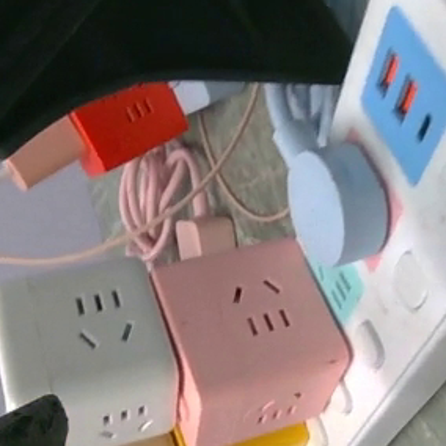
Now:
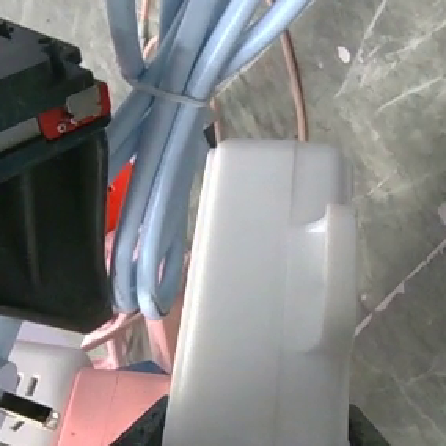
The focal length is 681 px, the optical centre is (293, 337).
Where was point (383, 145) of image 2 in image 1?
hidden
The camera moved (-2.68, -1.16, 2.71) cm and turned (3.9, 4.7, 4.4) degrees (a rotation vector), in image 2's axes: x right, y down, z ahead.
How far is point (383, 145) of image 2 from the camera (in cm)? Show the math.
Match in image 1: hidden, so can't triangulate
Estimated depth ≈ 25.6 cm
